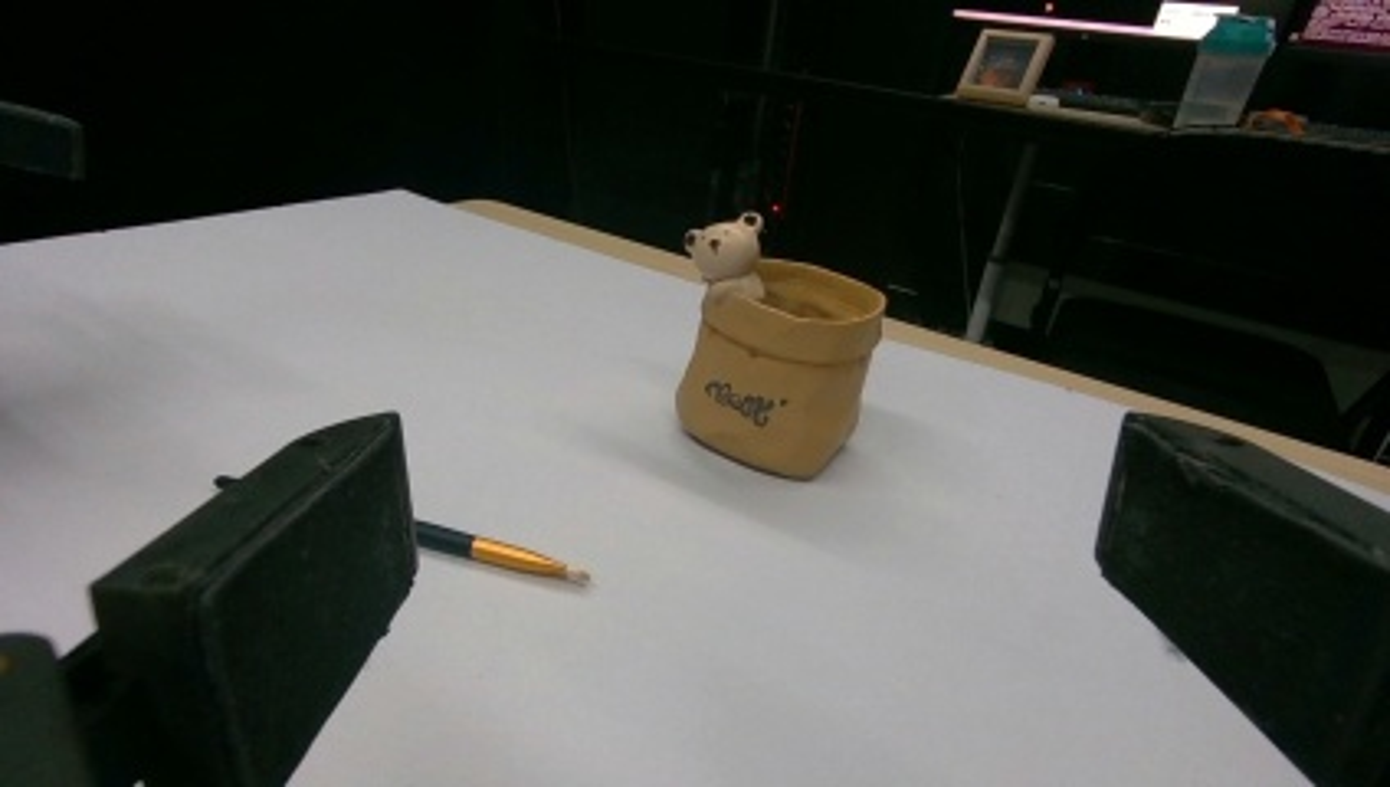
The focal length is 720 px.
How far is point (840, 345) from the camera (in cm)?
28.4
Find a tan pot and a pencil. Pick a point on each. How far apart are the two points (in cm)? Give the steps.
Tan pot: at (768, 388), depth ≈ 29.5 cm
Pencil: at (440, 539), depth ≈ 25.0 cm
Gap across the image ≈ 13.1 cm
Depth gap = 29.5 - 25.0 = 4.5 cm
Distance = sqrt(gap across the image^2 + depth gap^2) = sqrt(13.1^2 + 4.5^2) = 13.9 cm
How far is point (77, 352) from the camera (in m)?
0.350
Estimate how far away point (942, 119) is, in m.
1.048
